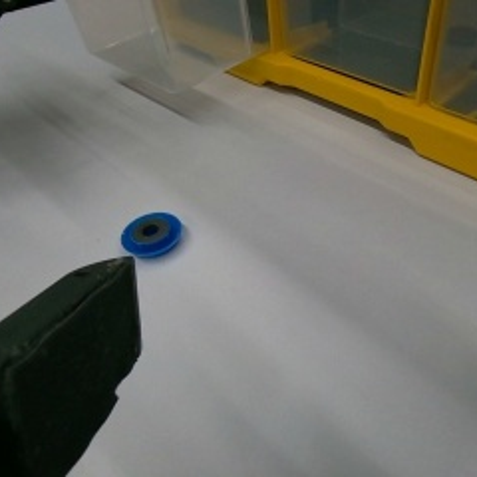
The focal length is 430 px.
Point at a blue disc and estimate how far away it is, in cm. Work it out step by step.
Location: (150, 237)
Edges: (122, 235), (179, 235)
Size in pixels = 179 - 122 = 57 px
Actual size ≈ 2.8 cm
Distance from the camera = focal length × actual size / size in pixels = 430 × 2.8 / 57 = 21.1 cm
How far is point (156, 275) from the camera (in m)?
0.201
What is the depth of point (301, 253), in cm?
20.7
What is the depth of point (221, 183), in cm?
24.7
